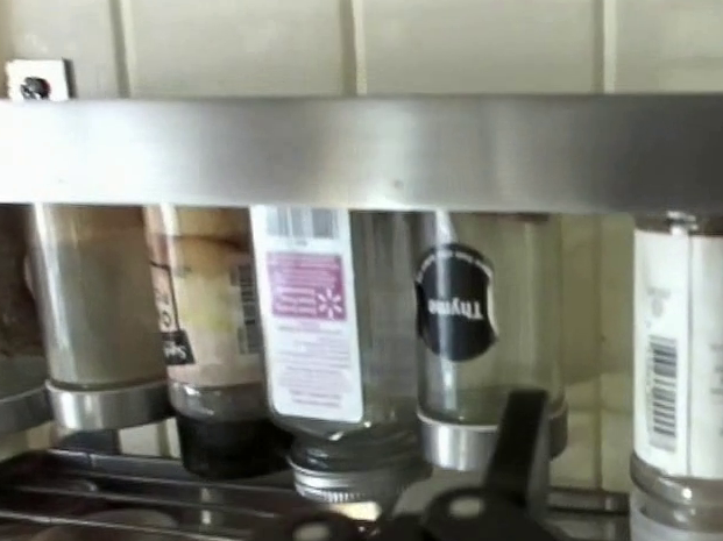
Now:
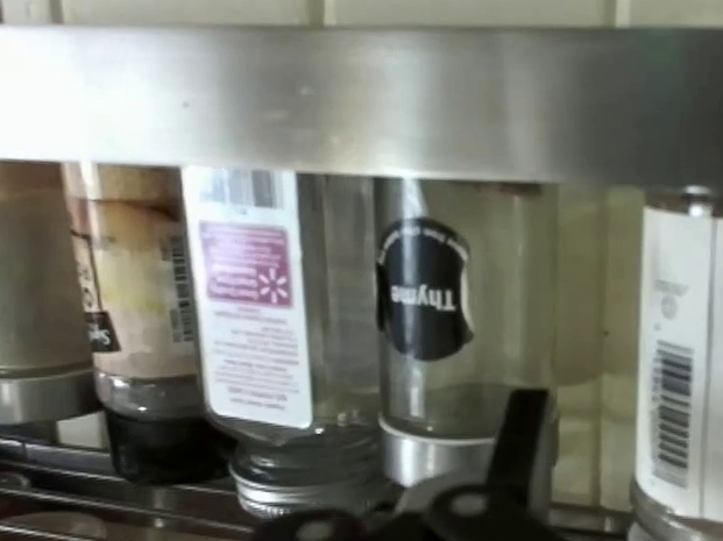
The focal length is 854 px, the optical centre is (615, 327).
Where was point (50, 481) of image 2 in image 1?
[115, 485]
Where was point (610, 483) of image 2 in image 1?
[610, 467]
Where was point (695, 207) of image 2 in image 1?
[675, 228]
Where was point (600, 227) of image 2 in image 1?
[596, 248]
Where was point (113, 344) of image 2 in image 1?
[188, 358]
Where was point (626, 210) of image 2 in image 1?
[619, 232]
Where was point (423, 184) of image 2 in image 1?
[452, 216]
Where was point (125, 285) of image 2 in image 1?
[198, 307]
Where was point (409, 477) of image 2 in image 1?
[445, 460]
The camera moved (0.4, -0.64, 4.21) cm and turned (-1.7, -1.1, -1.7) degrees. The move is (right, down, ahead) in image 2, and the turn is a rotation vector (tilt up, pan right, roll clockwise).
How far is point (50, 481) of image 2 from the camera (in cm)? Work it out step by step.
In image 1: (115, 485)
Lens distortion: small
Without the rotation = (115, 485) rotated by (1.7, 1.1, 1.7) degrees = (135, 443)
Shift in x = 135 - 50 = 85 px
Pixels from centre = 135 - 615 = -480 px
Depth = (focal length * move right - pixels from centre * move ahead) / shift = (854 * 0.4 - (-480) * 4.21) / 85 = (341.6 - (-2020.8)) / 85 = 2362.4 / 85 = 27.8 cm
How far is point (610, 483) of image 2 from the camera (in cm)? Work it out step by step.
In image 1: (610, 467)
Lens distortion: small
Without the rotation = (610, 467) rotated by (1.7, 1.1, 1.7) degrees = (623, 441)
Shift in y = 441 - 483 = -42 px
Pixels from centre = 441 - 327 = 114 px
Depth = (focal length * move down - pixels from centre * move ahead) / shift = (854 * (-0.64) - 114 * 4.21) / (-42) = (-546.56 - 479.94) / (-42) = -1026.5 / (-42) = 24.4 cm
